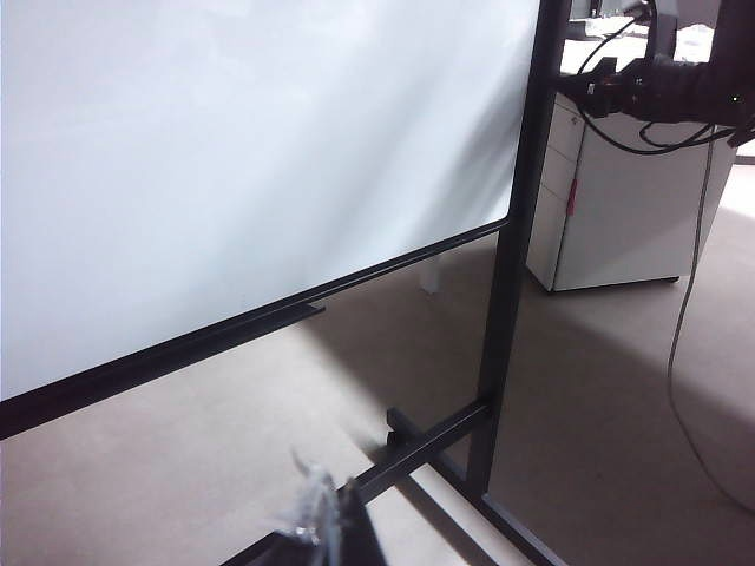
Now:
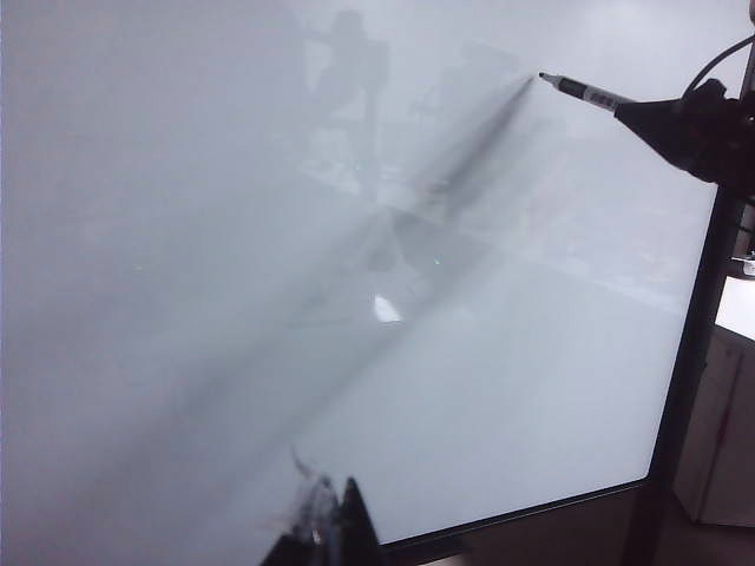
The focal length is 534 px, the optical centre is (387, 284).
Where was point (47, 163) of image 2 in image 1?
out of view
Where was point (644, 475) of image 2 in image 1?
[504, 215]
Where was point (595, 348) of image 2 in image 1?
[439, 43]
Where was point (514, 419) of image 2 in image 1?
[352, 146]
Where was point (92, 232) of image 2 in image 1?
out of view
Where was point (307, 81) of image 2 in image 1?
out of view
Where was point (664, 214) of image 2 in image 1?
out of view
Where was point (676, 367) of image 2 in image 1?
[531, 75]
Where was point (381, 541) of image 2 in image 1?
[209, 322]
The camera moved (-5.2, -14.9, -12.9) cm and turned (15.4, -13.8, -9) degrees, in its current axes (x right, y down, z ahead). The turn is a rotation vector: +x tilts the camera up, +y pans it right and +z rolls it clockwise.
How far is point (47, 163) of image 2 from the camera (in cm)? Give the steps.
Match in image 1: out of view, so can't triangulate
Depth by eye ≈ 37.1 cm
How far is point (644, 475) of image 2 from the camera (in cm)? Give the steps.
Match in image 1: (504, 215)
Lens distortion: small
With the camera's turn undone = (504, 215) rotated by (-15.4, 13.8, 9) degrees = (650, 392)
Shift in y = 392 − 475 = -83 px
Pixels from centre = 392 − 284 = 108 px
Depth = (focal length × move down − pixels from centre × move ahead) ÷ shift = (534 × (-14.9) − 108 × (-12.9)) ÷ (-83) = (-7956.6 − (-1393.2)) ÷ (-83) = -6563.4 ÷ (-83) = 79.1 cm
